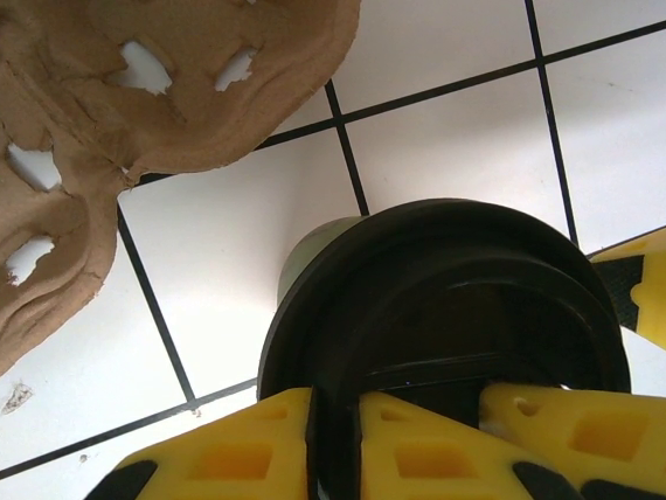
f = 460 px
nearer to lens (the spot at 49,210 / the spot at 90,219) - The spot at 90,219
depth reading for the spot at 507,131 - 215 millimetres
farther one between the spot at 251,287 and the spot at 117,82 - The spot at 251,287
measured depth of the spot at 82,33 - 161 millimetres
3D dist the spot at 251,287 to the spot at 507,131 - 138 millimetres
